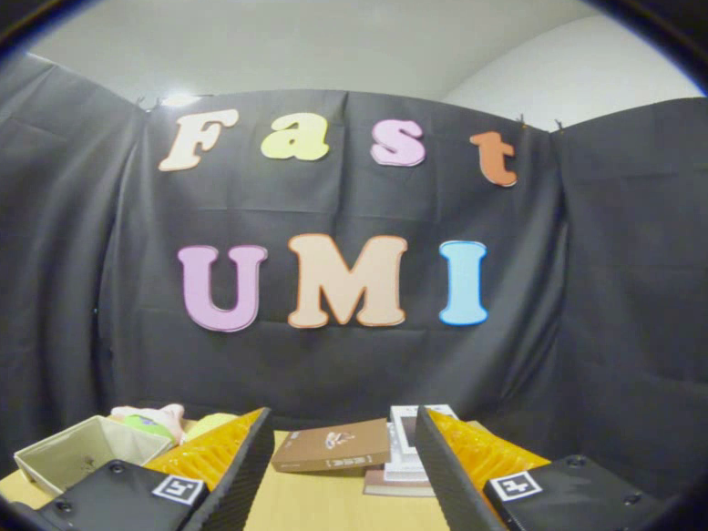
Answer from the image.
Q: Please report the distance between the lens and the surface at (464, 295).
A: 944 mm
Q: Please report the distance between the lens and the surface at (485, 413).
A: 880 mm
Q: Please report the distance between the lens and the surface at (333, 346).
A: 898 mm
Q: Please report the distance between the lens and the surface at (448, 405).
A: 864 mm
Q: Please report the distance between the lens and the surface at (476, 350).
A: 902 mm
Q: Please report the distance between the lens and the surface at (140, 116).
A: 905 mm
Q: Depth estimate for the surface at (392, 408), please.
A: 673 mm
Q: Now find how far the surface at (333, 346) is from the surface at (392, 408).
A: 305 mm
